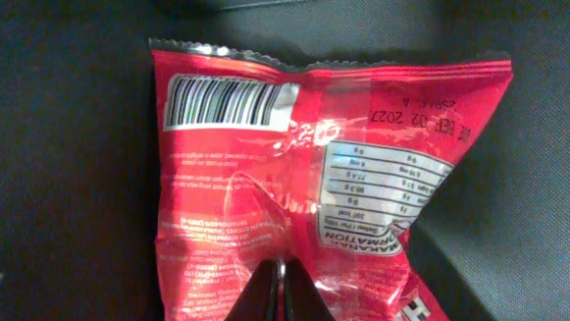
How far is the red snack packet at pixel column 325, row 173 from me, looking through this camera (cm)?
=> Approximately 8.6 centimetres.
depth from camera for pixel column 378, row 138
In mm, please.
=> Approximately 84 millimetres.
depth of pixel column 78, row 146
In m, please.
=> About 0.071 metres from the camera.
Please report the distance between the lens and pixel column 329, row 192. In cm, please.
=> Roughly 8.6 centimetres.
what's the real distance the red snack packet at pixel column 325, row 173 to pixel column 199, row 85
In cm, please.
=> Roughly 4.5 centimetres.
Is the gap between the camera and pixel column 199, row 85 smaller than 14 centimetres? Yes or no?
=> Yes
